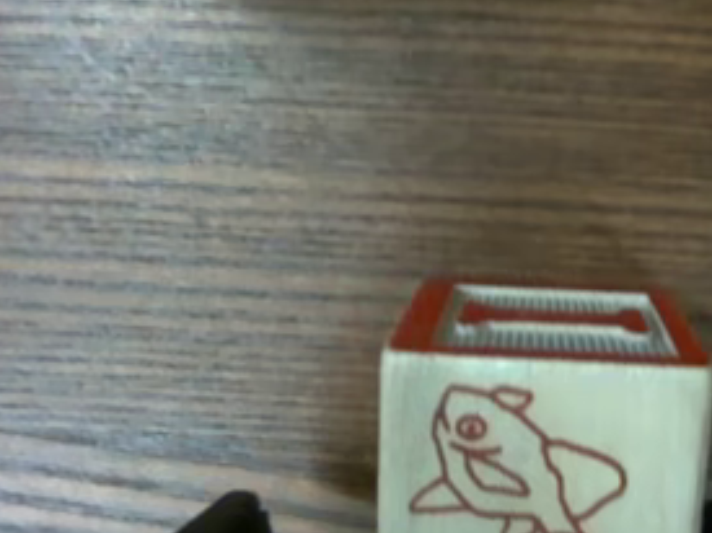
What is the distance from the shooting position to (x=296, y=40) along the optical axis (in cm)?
10.1

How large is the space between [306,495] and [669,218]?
0.059 metres

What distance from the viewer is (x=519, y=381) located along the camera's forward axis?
0.255ft

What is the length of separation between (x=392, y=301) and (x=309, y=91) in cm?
2.7

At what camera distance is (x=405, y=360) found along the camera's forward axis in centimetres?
8.0

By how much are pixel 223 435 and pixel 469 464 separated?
0.044 metres

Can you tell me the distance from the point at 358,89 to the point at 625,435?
0.051 meters

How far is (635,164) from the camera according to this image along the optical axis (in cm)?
9.6

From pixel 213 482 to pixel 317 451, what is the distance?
1.5 centimetres

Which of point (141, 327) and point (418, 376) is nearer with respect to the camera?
point (418, 376)

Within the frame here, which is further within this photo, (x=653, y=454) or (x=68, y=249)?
(x=68, y=249)

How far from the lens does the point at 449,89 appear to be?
0.324 ft

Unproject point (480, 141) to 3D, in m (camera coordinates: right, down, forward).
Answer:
(0.015, -0.015, 0.099)

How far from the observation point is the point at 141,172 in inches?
4.29

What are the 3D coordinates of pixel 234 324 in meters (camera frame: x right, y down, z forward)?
(-0.015, 0.007, 0.111)

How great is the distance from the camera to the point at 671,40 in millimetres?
92

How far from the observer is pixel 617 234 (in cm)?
9.8

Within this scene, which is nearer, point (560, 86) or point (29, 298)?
point (560, 86)

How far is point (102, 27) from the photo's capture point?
0.349 feet

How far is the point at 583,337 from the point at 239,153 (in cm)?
4.8

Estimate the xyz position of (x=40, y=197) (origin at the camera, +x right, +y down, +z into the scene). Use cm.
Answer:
(-3.9, -0.9, 11.3)
